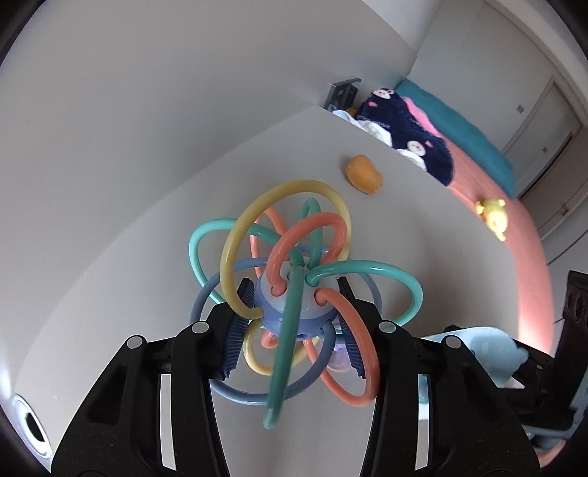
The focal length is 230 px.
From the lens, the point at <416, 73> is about 1796 mm away.
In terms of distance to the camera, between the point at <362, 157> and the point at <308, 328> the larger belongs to the point at <362, 157>.
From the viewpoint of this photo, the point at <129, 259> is 144 mm away.
